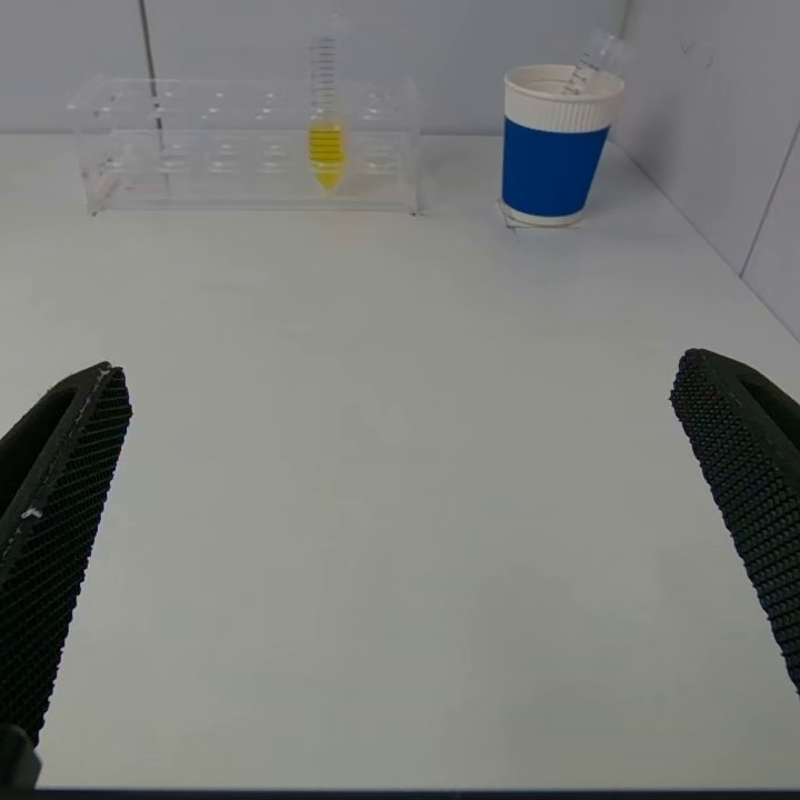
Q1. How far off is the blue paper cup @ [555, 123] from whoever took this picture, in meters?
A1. 0.45m

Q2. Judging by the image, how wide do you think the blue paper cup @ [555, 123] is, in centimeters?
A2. 6cm

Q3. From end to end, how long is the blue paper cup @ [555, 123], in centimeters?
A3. 11cm

